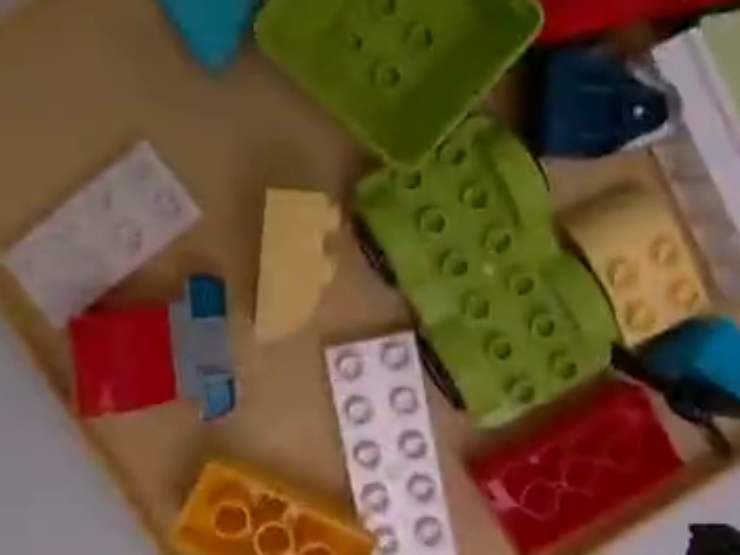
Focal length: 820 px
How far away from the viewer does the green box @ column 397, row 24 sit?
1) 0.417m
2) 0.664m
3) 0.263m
3) 0.263m
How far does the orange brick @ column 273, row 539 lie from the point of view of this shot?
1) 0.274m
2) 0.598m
1) 0.274m
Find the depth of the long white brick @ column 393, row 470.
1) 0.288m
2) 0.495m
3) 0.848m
1) 0.288m
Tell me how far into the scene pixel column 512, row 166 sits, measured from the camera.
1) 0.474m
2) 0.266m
2) 0.266m
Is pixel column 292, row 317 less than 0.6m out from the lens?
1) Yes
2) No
1) Yes
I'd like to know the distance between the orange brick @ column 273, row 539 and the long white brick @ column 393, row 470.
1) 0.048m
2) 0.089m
1) 0.048m
